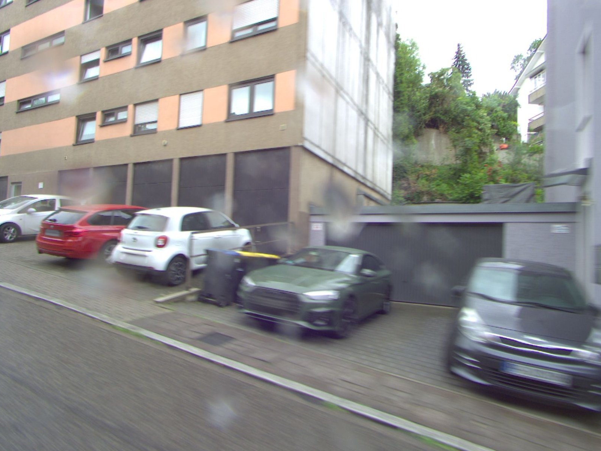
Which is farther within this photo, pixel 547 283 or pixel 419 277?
pixel 419 277

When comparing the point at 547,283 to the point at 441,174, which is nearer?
the point at 547,283

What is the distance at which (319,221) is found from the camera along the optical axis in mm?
11681

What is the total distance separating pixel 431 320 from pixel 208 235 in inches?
209

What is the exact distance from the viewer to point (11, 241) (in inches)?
455

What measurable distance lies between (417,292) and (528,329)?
639 cm

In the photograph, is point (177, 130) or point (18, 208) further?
point (177, 130)

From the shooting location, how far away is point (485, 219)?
9.51m

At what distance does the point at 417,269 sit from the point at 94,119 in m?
15.0

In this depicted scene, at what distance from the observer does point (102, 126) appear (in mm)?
15834

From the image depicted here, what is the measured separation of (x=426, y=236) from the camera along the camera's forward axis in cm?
1027

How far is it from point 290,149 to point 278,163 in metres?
0.61

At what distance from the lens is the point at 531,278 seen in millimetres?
5185

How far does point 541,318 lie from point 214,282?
5313 millimetres

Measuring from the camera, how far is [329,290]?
5.51 metres

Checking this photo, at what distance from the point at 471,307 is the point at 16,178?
2175 centimetres

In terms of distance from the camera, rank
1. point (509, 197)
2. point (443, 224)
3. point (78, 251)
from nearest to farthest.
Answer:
1. point (78, 251)
2. point (443, 224)
3. point (509, 197)

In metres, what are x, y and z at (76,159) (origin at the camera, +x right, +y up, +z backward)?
(-9.83, 2.79, -16.48)

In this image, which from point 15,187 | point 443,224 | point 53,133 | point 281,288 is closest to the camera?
point 281,288

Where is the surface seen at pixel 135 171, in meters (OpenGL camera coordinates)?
(-6.50, 2.02, -14.71)

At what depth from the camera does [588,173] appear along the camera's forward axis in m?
7.59

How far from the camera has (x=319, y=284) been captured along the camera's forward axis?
18.4ft

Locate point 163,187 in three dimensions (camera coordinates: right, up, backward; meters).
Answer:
(-5.14, 1.36, -13.98)
